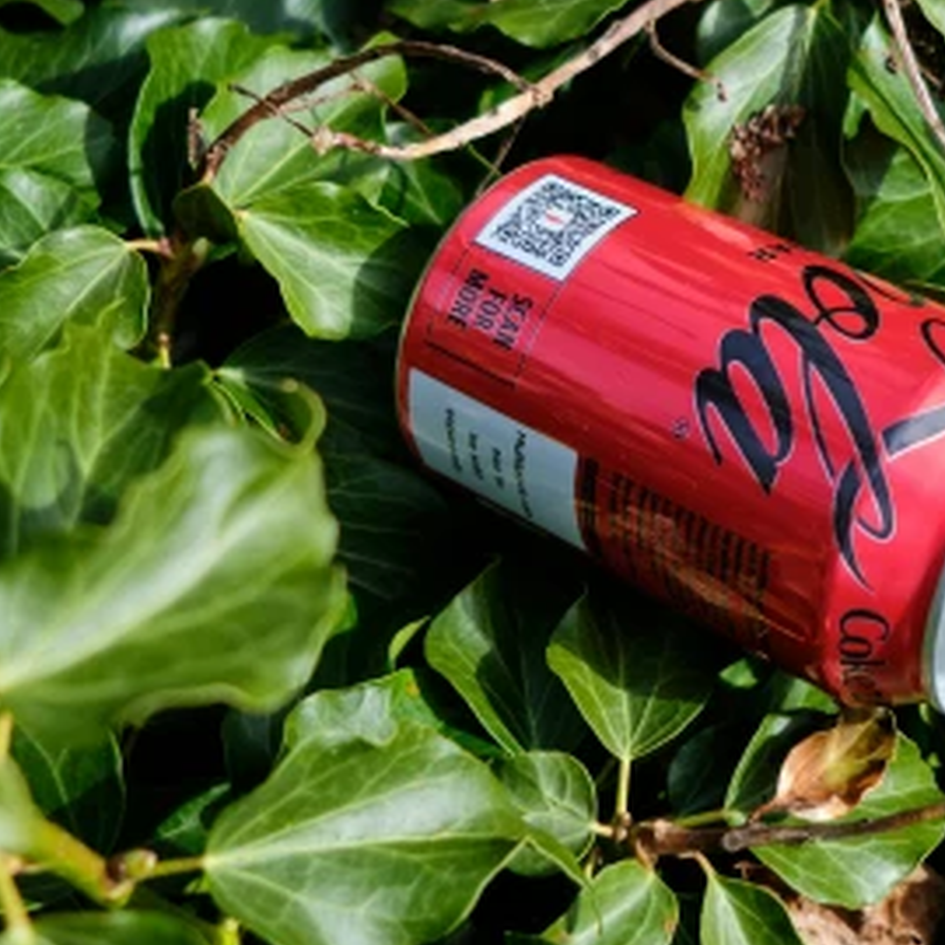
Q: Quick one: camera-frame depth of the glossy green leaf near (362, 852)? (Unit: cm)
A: 33cm
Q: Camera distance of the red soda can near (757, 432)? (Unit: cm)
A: 37cm
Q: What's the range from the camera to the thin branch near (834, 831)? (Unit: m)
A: 0.39m
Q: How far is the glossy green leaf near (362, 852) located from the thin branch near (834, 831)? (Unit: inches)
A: 4in
